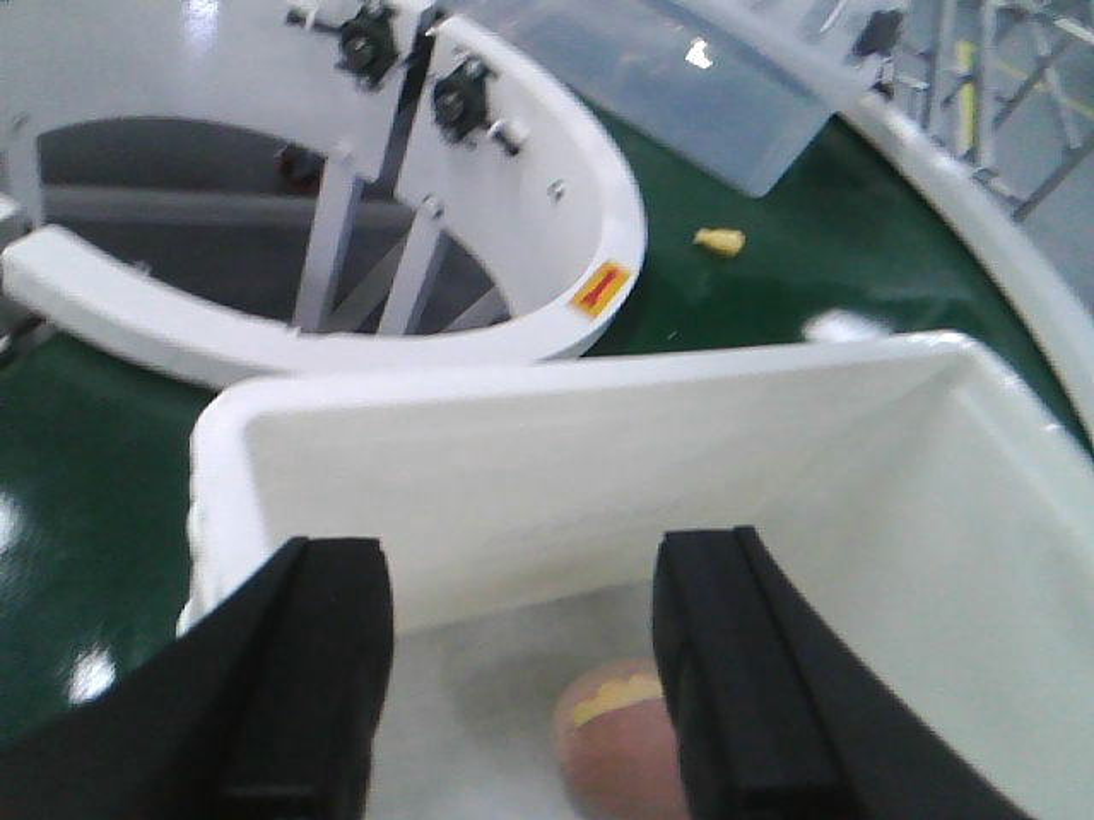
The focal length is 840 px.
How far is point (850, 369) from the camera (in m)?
0.381
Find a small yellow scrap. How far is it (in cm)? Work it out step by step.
Location: (720, 240)
Endpoints: (694, 241), (744, 244)
Apparent size = √((744 - 694)² + (244 - 241)²) = 50 px
Actual size ≈ 5.1 cm
Depth = focal length × actual size / apparent size = 840 × 5.1 / 50 = 85.7 cm
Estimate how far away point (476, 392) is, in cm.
29.3
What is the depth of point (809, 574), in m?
0.506
